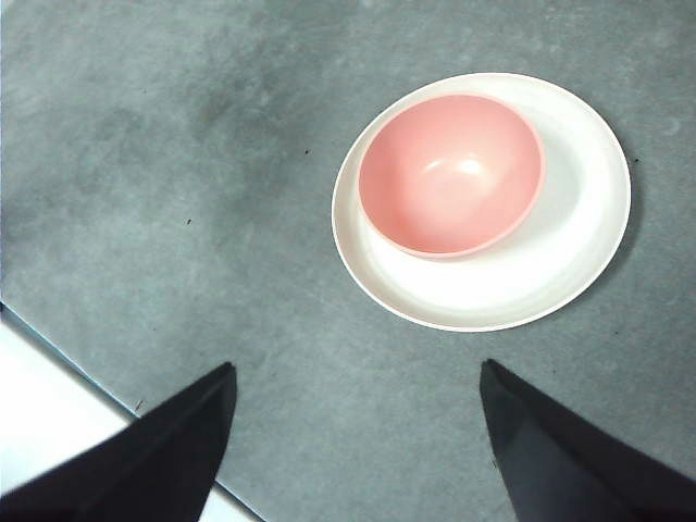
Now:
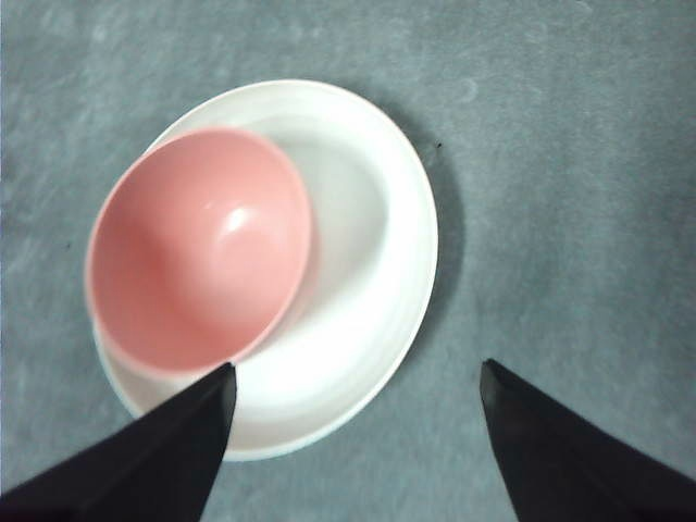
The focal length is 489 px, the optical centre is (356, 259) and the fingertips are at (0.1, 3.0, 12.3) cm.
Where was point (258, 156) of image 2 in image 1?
[509, 124]
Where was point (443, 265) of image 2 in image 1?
[619, 247]
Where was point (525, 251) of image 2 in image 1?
[685, 256]
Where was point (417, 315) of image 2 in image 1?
[589, 275]
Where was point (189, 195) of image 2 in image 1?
[431, 140]
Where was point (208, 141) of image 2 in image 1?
[469, 104]
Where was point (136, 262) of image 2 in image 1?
[381, 174]
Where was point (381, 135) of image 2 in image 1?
[595, 138]
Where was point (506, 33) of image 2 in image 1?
out of view
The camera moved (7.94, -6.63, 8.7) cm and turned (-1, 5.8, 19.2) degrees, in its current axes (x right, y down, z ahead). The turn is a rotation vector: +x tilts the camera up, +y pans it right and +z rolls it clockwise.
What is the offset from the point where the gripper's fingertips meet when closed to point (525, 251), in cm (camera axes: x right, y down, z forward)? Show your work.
Match in image 1: (685, 256)
Lens distortion: small
Corrected for the turn = (685, 256) rotated by (1, -5.8, -19.2) degrees = (600, 154)
Disparity in y = 154 - 251 = -97 px
Pixels from centre = 154 - 259 = -105 px
Depth = (focal length · move down - pixels from centre · move ahead) / disparity = (489 · (-6.63) - (-105) · 8.7) / (-97) = (-3242.07 - (-913.5)) / (-97) = -2328.57 / (-97) = 24.0 cm
Right of the camera = (x - centre x) · depth / focal length = (525 - 356) · 24.0 / 489 = 8.3 cm
Down from the camera = (y - centre y) · depth / focal length = (251 - 259) · 24.0 / 489 = -0.4 cm
From the fingertips = (right, down, depth) - fingertips = (8.3, -0.4, 24.0) - (0.1, 3.0, 12.3) = (8.2, -3.4, 11.7) cm
Would closing now pinch that exact spot? no
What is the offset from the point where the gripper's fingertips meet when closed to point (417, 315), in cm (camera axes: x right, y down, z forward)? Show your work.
Match in image 1: (589, 275)
Lens distortion: small
Corrected for the turn = (589, 275) rotated by (1, -5.8, -19.2) degrees = (523, 200)
Disparity in y = 200 - 315 = -115 px
Pixels from centre = 200 - 259 = -59 px
Depth = (focal length · move down - pixels from centre · move ahead) / disparity = (489 · (-6.63) - (-59) · 8.7) / (-115) = (-3242.07 - (-513.3)) / (-115) = -2728.77 / (-115) = 23.7 cm
Right of the camera = (x - centre x) · depth / focal length = (417 - 356) · 23.7 / 489 = 3.0 cm
Down from the camera = (y - centre y) · depth / focal length = (315 - 259) · 23.7 / 489 = 2.7 cm
From the fingertips = (right, down, depth) - fingertips = (3.0, 2.7, 23.7) - (0.1, 3.0, 12.3) = (2.9, -0.3, 11.4) cm
Would closing now pinch that exact spot? no
